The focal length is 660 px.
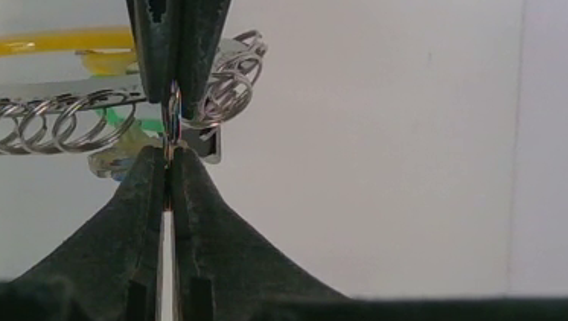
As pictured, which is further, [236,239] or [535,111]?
[535,111]

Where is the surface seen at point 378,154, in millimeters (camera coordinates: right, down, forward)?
(75, -7, 559)

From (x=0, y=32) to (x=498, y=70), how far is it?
528 millimetres

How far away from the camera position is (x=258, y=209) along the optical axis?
0.461m

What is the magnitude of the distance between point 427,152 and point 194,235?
53.7 cm

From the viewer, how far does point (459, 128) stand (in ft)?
2.134

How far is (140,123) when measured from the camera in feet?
0.520

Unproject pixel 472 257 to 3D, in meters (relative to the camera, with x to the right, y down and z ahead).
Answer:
(0.178, 0.092, 0.686)

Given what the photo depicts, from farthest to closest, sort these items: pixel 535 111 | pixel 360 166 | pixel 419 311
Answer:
pixel 535 111 > pixel 360 166 > pixel 419 311

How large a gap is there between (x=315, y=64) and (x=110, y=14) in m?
0.183

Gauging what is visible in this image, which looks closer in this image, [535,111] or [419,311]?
[419,311]

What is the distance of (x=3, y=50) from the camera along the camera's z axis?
310 mm

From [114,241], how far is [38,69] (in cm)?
26.4

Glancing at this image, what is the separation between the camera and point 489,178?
0.699 meters

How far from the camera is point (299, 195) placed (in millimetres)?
491

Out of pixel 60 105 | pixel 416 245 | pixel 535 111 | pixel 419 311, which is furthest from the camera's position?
pixel 535 111

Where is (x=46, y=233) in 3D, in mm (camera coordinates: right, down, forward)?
(-127, 40, 342)

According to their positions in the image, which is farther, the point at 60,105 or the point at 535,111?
the point at 535,111

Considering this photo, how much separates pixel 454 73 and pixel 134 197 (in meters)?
0.567

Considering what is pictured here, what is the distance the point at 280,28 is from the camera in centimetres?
46.2

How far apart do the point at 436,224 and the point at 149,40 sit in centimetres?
53.8

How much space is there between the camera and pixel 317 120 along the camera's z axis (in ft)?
1.638

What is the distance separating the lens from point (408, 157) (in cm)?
59.2
